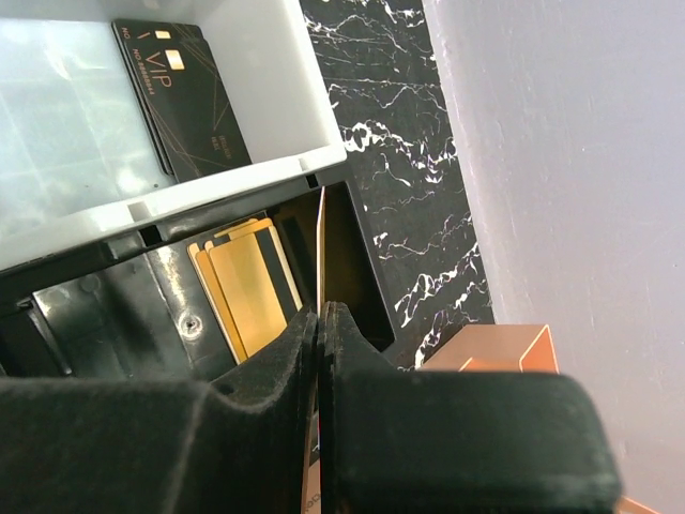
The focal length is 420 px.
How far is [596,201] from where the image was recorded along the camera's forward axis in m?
0.45

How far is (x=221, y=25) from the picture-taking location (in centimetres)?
24.8

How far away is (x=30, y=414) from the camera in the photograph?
0.103ft

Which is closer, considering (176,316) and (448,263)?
(176,316)

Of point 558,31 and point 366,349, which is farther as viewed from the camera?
point 558,31

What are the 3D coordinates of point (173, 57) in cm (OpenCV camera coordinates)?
(-9.9, -11.9, 24.4)

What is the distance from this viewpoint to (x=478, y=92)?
497mm

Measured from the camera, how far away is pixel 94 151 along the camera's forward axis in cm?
21.4

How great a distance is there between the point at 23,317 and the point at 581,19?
515 millimetres

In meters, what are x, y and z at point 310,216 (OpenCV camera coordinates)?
(-0.020, -0.027, 0.263)

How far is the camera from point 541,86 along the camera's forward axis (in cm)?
45.5

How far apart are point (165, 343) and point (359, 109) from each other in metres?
0.26

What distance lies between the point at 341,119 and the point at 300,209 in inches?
5.15

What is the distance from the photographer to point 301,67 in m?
0.23

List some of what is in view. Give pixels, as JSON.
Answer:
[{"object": "thin gold-tan credit card", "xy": [321, 246]}]

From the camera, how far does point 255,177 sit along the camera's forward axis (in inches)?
7.58

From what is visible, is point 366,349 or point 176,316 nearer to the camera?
point 366,349

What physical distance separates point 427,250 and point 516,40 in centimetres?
25.4
